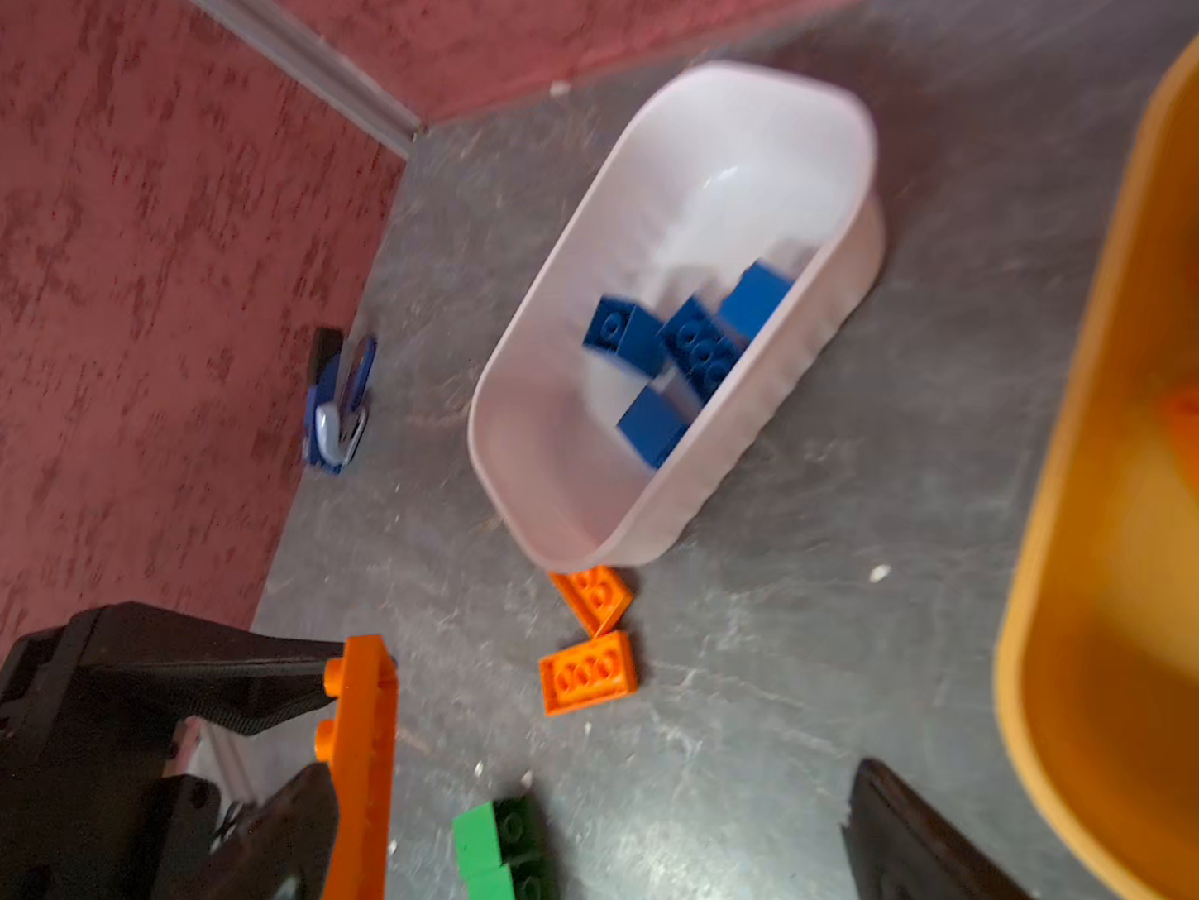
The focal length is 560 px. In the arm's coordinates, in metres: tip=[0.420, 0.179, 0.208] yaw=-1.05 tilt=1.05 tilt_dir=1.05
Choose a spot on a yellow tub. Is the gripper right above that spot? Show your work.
Yellow tub: pixel (1196, 715)
Going straight down, the gripper lands at: (889, 751)
Gap right in the picture ≈ 0.092 m
Gap up in the picture ≈ 0.012 m
Picture right, in the arm's axes = (cos(yaw), sin(yaw)) = (cos(-1.05), sin(-1.05)) = (0.498, -0.867)
Picture up, in the arm's axes = (-sin(yaw), cos(yaw)) = (0.867, 0.498)
Move = gap right × picture right + gap up × picture up = 0.092 × (0.498, -0.867) + 0.012 × (0.867, 0.498) = (0.056, -0.074) m
Target = tip + move = (0.420, 0.179) + (0.056, -0.074) = (0.476, 0.105) m
Length of the move = √(0.056² + (-0.074)²) = 0.093 m
Lined up (within 0.02 m)? 0.093 ≥ 0.02, so no
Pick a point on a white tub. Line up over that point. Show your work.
White tub: pixel (733, 180)
Going straight down, the gripper lands at: (889, 751)
Gap right in the picture ≈ -0.022 m
Gap up in the picture ≈ 0.294 m
Picture right, in the arm's axes = (cos(yaw), sin(yaw)) = (cos(-1.05), sin(-1.05)) = (0.498, -0.867)
Picture up, in the arm's axes = (-sin(yaw), cos(yaw)) = (0.867, 0.498)
Move = gap right × picture right + gap up × picture up = -0.022 × (0.498, -0.867) + 0.294 × (0.867, 0.498) = (0.244, 0.165) m
Target = tip + move = (0.420, 0.179) + (0.244, 0.165) = (0.664, 0.344) m
Length of the move = √(0.244² + 0.165²) = 0.295 m
Lined up before the move (within 0.02 m)? 0.295 ≥ 0.02, so no
